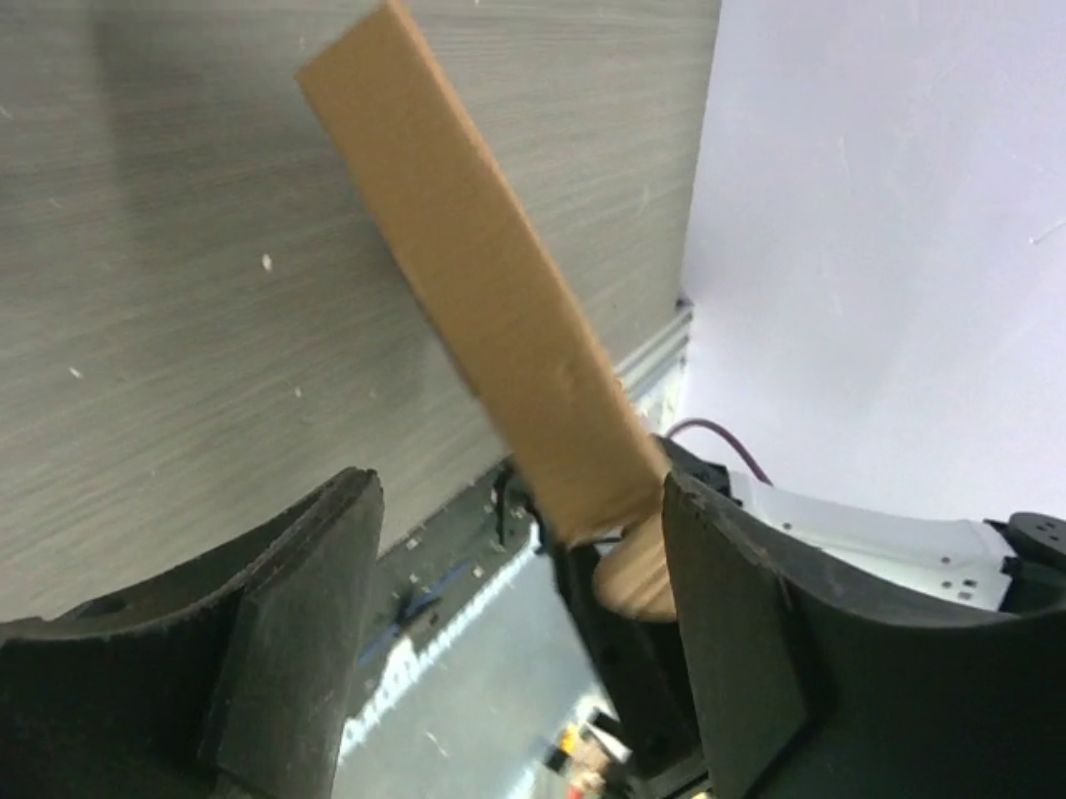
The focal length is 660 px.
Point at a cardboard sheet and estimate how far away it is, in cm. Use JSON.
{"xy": [487, 282], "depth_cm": 16.9}
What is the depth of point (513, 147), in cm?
38.2
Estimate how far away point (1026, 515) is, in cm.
47.1
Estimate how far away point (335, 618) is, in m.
0.114
